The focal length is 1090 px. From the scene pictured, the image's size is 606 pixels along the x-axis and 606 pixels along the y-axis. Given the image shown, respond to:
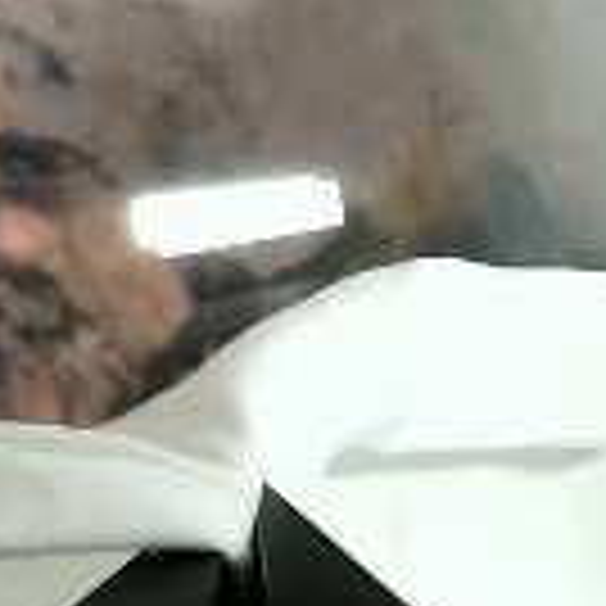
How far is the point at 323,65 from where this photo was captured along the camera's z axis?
21.06 inches

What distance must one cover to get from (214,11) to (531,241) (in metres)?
0.304

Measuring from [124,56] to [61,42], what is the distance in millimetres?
32

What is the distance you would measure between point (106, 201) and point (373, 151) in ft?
0.655

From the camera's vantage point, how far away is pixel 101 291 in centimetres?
38.4

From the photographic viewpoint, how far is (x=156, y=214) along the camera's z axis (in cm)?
41.5

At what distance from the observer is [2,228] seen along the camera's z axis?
1.162ft

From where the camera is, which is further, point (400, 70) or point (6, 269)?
point (400, 70)

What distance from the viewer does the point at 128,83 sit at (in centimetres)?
41.8

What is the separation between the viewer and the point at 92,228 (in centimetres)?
38.7

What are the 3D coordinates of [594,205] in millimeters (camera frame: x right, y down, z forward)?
(209, -69, 800)

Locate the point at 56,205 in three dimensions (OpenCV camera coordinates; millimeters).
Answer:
(-85, -34, 375)

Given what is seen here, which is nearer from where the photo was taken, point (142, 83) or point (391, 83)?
point (142, 83)

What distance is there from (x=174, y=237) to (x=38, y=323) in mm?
80

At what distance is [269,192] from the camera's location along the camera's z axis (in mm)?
477

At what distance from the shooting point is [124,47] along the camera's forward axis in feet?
1.377

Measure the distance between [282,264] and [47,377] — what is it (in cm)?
14.8

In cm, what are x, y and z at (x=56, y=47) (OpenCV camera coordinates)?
(-8.8, -9.2, 39.0)

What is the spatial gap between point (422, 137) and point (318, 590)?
494 mm

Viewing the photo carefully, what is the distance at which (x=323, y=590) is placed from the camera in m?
0.133

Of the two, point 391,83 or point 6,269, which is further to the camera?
point 391,83
